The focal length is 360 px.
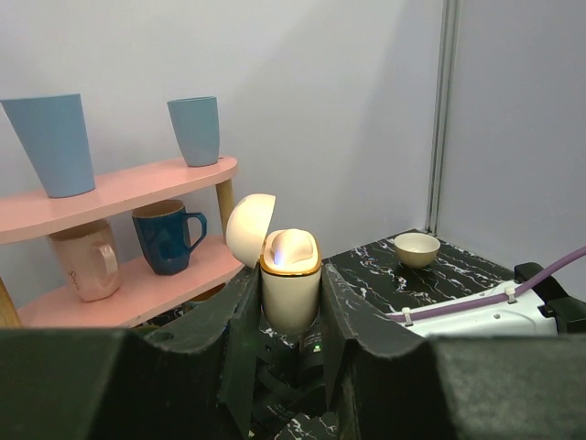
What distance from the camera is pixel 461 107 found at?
3.204 feet

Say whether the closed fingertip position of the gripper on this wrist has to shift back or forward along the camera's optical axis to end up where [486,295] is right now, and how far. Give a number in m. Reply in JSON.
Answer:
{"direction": "forward", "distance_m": 0.190}

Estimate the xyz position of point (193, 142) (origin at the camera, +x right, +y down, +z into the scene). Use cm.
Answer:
(-16.0, -12.9, 56.7)

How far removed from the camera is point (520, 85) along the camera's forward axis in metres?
0.83

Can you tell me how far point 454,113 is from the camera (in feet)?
3.29

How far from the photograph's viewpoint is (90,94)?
62.3cm

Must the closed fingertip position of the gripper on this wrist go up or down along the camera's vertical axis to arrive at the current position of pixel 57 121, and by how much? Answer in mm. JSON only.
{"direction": "up", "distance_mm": 146}

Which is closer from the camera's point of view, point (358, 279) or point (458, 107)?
point (358, 279)

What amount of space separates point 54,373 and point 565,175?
993mm

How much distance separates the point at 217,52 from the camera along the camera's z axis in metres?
0.70

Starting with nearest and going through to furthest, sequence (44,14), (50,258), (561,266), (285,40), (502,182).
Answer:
(561,266) → (44,14) → (50,258) → (285,40) → (502,182)

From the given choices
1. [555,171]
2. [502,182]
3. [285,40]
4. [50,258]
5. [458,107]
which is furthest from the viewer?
[458,107]

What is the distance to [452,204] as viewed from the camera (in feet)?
3.57

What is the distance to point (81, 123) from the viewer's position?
473 mm

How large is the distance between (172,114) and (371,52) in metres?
0.55

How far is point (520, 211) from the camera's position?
2.950 ft

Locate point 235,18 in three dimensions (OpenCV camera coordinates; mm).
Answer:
(-115, -402, 696)

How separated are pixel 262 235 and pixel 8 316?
0.51 meters

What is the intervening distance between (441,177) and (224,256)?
0.76 meters

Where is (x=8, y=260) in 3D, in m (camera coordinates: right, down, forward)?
(-0.524, 0.068, 0.647)

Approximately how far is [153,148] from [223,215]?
0.665 ft

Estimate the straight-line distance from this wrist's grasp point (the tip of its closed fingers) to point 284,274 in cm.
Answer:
2.9

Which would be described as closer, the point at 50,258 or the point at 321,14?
the point at 50,258

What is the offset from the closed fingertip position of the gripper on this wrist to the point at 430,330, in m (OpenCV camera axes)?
(0.130, 0.081, 0.185)

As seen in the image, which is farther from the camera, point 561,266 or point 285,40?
point 285,40

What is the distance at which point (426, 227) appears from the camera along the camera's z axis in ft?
3.87

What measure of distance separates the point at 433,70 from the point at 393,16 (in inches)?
8.00
